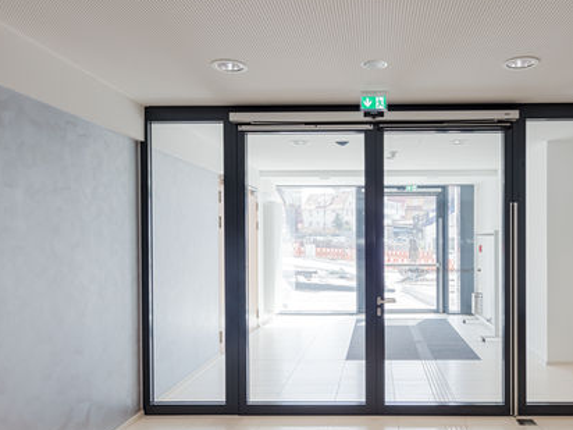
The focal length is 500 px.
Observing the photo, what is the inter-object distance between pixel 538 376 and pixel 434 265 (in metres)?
1.96

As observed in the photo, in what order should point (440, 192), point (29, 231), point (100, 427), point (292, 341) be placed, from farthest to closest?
1. point (292, 341)
2. point (440, 192)
3. point (100, 427)
4. point (29, 231)

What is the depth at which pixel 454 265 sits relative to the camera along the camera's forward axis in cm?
528

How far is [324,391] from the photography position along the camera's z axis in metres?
5.06

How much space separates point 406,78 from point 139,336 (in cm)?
340

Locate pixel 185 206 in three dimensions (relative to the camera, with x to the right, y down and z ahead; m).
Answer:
(-1.09, -0.07, 6.02)

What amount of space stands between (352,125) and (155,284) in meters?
2.47

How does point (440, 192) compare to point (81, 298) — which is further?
point (440, 192)

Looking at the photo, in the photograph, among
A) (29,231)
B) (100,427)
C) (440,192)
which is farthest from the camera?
(440,192)

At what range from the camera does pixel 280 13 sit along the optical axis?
2.98 meters

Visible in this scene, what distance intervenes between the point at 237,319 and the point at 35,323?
180cm

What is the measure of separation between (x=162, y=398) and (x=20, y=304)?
223cm

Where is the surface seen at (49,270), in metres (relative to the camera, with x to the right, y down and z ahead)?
(-1.59, 0.40, 3.77)

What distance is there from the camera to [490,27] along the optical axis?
296 cm

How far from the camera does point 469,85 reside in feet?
13.4

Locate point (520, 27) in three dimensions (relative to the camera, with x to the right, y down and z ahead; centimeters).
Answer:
(141, -113, 294)

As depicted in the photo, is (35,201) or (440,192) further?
(440,192)

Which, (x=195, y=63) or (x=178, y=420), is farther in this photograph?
(x=178, y=420)

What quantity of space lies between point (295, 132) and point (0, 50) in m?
2.38

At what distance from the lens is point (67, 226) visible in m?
4.00

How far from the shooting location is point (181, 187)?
19.3 feet

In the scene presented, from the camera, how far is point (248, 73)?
13.2ft

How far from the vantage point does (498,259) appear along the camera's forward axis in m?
4.70
